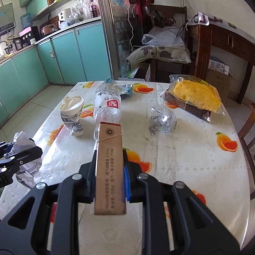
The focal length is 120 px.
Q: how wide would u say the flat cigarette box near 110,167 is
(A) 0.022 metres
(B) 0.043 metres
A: (A)
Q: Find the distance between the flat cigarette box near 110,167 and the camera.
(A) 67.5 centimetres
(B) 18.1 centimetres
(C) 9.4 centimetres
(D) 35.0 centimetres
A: (C)
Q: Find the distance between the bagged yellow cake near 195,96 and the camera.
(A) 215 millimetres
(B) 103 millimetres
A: (A)
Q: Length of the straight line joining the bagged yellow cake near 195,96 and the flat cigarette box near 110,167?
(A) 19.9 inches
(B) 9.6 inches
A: (B)
